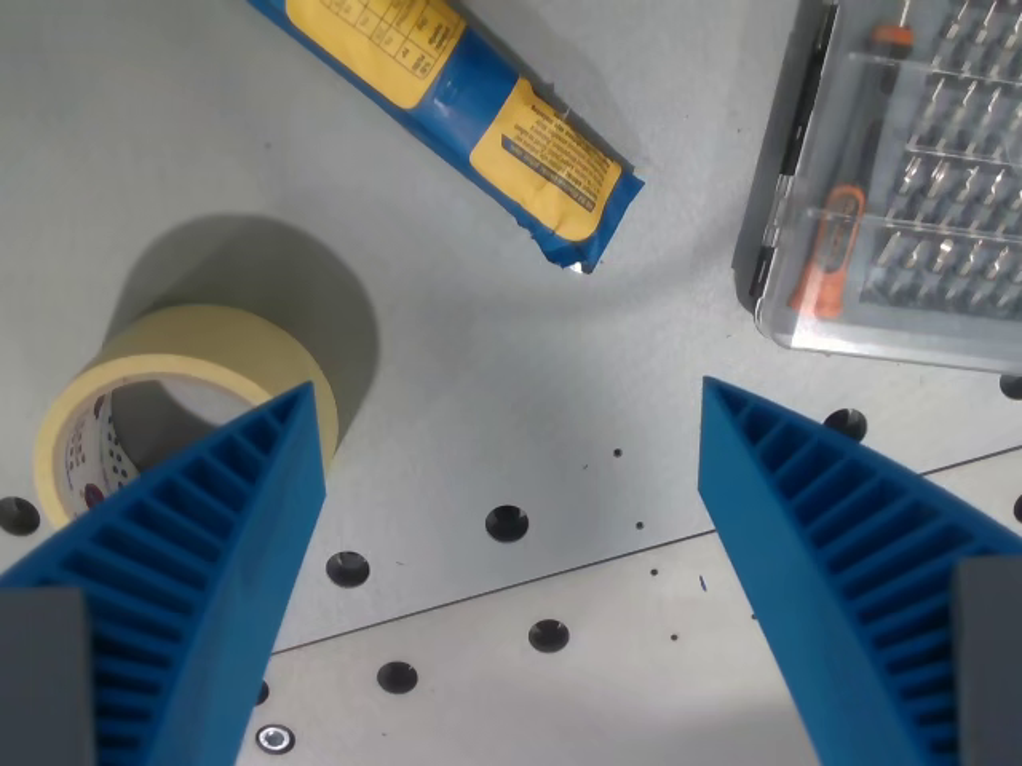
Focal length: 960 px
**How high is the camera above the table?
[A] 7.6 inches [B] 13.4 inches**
B

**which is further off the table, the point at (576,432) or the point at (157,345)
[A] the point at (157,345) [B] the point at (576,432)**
A

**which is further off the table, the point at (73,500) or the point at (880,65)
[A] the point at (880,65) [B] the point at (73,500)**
B

